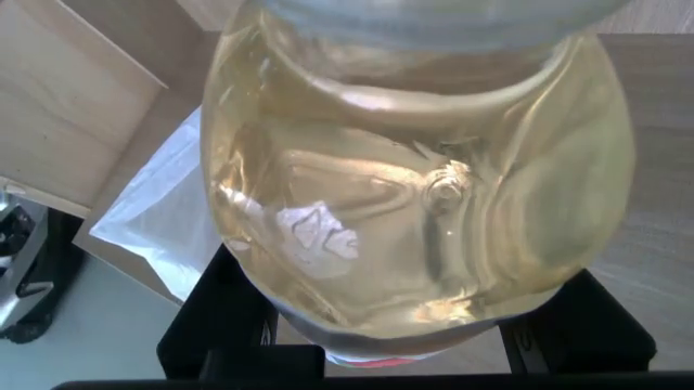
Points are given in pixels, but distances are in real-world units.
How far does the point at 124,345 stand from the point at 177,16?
1.144m

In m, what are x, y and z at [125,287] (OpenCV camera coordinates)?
(-0.838, 0.354, 1.333)

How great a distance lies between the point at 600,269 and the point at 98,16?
73.9 centimetres

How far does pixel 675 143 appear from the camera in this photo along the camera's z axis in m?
0.343

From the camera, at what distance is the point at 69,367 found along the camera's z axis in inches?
49.91

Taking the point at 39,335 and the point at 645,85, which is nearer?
the point at 645,85

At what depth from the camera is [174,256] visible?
1.242 ft

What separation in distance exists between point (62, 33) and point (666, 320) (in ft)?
2.689

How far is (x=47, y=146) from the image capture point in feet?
1.855

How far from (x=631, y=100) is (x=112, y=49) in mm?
749

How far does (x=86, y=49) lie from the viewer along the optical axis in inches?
22.33

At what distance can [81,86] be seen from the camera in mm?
577

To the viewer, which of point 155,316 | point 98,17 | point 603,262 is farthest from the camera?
point 155,316

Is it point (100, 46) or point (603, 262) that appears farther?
point (100, 46)

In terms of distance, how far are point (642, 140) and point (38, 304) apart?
1.800m

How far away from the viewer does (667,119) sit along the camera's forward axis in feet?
1.165

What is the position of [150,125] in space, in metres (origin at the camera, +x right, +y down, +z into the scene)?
(-0.378, -0.134, 0.680)

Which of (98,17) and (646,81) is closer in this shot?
(646,81)

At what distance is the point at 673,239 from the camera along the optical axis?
1.018 feet

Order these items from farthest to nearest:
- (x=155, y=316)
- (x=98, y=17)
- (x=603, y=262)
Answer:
(x=155, y=316) > (x=98, y=17) > (x=603, y=262)

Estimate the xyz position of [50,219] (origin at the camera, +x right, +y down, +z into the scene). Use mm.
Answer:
(-1120, 94, 1329)

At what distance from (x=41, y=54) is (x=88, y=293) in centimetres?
118.8

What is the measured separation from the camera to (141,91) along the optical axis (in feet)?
2.133
